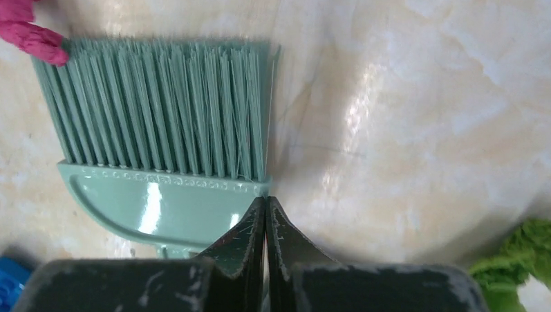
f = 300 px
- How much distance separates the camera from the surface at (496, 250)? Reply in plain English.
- Its depth is about 164 mm.
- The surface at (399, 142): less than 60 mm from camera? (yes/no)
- No.
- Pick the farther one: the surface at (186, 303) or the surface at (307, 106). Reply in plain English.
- Looks like the surface at (307, 106).
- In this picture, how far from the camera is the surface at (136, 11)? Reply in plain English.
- Roughly 135 mm from the viewpoint.
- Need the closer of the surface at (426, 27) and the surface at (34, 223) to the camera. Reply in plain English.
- It looks like the surface at (426, 27) is nearer.
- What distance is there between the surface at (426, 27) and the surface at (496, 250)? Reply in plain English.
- Best guess: 129 mm.
